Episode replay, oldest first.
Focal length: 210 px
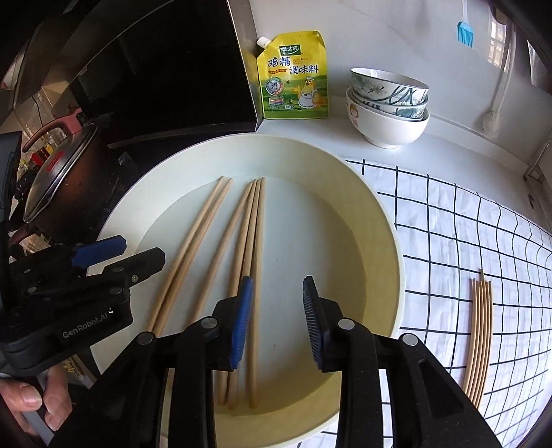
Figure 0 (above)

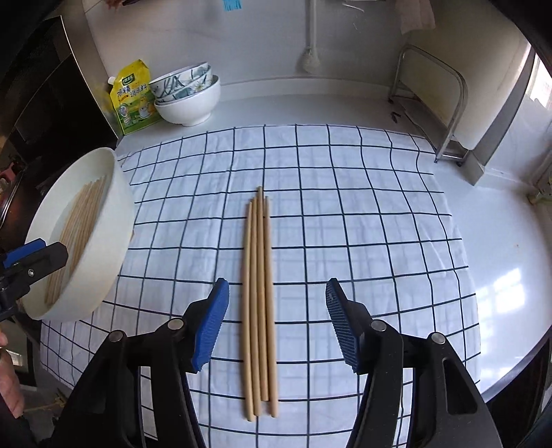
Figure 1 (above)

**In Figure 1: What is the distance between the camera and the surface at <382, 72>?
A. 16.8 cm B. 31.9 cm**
B. 31.9 cm

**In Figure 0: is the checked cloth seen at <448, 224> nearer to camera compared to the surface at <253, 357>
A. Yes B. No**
B. No

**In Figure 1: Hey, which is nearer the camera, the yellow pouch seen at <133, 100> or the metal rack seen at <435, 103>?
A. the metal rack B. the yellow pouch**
A. the metal rack

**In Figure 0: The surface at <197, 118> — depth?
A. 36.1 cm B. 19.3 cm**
A. 36.1 cm

